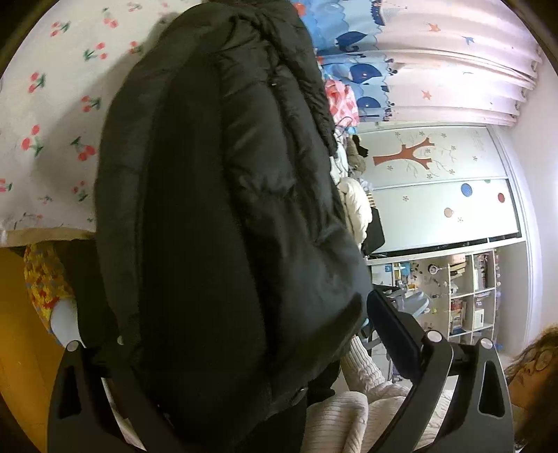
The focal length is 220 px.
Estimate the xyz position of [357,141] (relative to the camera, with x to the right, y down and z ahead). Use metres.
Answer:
(0.743, -0.865, 1.816)

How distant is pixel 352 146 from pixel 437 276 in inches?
62.30

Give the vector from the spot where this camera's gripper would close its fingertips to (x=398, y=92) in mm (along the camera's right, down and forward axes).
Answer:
(902, -1099, 1045)

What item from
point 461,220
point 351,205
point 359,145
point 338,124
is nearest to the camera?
point 351,205

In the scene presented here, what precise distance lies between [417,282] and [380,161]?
1343 millimetres

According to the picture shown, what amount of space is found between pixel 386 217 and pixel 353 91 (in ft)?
3.530

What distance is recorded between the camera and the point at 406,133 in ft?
5.546

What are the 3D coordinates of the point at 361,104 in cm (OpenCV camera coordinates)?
(65.4, -102.5, 139.8)

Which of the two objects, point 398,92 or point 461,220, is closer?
point 398,92

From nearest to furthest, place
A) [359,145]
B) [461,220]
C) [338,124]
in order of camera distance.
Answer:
1. [338,124]
2. [461,220]
3. [359,145]

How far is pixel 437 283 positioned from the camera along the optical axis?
1733 mm

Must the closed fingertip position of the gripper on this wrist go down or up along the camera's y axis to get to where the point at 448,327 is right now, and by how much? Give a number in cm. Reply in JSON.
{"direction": "down", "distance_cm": 93.3}

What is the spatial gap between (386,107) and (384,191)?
74.4 centimetres

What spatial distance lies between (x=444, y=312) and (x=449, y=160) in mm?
1525

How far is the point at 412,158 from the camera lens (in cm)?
165.6

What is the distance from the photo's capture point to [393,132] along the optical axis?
1.747 meters

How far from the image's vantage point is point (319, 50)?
0.969 meters

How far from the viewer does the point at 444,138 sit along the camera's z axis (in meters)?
1.511

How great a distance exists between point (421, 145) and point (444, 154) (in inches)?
10.12

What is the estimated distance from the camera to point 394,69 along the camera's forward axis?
0.914 m

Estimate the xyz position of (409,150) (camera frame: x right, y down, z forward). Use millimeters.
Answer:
(1244, -788, 1672)

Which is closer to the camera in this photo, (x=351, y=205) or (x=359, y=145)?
(x=351, y=205)

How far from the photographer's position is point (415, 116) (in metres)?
1.418

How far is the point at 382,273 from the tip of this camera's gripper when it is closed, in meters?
1.831

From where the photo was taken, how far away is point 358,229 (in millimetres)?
878

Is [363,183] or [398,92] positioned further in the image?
[363,183]
